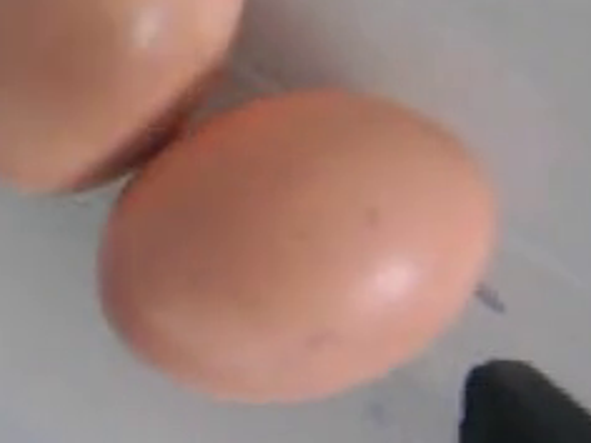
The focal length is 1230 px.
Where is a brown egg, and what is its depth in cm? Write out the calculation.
Position in the image: (301, 244)
Opposite edges: (111, 318), (483, 175)
Size in the image = √((483 − 111)² + (318 − 175)²) = 399 px
Real size ≈ 5.6 cm
Depth = focal length × real size ÷ size in the image = 1230 × 5.6 ÷ 399 = 17.3 cm
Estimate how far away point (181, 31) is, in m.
0.18
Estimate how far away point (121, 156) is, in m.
0.19
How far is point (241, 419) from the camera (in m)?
0.23
